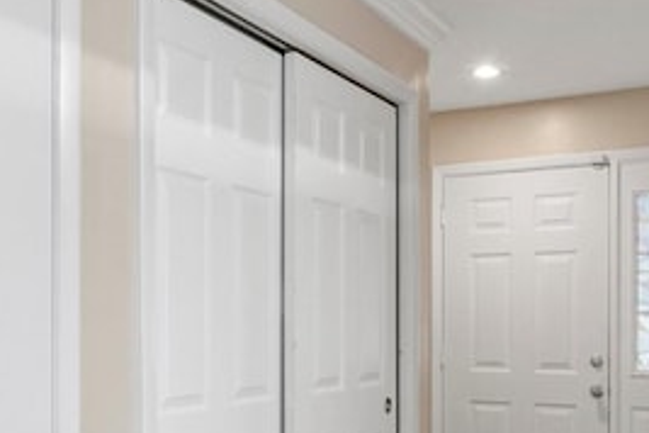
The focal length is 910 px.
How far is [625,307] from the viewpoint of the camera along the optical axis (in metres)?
4.58

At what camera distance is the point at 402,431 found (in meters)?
3.36

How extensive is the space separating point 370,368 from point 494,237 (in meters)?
1.96

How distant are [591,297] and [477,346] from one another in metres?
0.67

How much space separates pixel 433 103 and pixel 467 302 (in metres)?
1.10

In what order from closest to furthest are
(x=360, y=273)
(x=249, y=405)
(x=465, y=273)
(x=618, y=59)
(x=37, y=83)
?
(x=37, y=83)
(x=249, y=405)
(x=360, y=273)
(x=618, y=59)
(x=465, y=273)

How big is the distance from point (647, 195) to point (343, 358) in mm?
2315

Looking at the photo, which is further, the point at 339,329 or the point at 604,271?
the point at 604,271

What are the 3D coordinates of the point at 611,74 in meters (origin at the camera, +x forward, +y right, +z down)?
(4.42, 1.37, -0.67)

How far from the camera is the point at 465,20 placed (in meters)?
3.66

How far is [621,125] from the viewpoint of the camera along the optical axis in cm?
470

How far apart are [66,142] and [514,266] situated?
3.44m

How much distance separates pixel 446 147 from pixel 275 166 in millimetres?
2577

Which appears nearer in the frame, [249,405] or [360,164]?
[249,405]

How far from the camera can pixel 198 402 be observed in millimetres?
2319

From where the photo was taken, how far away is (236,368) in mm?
2485

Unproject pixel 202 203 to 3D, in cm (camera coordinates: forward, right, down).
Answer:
(237, -31, -3)

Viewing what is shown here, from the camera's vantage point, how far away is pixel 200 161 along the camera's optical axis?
238 centimetres

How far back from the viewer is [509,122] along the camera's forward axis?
498 centimetres

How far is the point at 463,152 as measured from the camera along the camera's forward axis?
5090mm

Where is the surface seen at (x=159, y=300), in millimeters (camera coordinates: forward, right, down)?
(2185, -397, 204)

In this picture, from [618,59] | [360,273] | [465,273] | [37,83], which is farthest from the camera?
[465,273]
